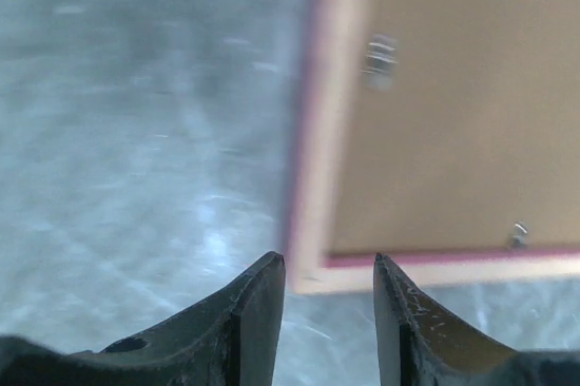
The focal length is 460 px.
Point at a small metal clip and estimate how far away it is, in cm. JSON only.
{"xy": [382, 45], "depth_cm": 20.9}
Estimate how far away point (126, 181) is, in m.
0.198
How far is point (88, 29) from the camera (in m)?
0.170
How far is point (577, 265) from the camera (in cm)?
30.6
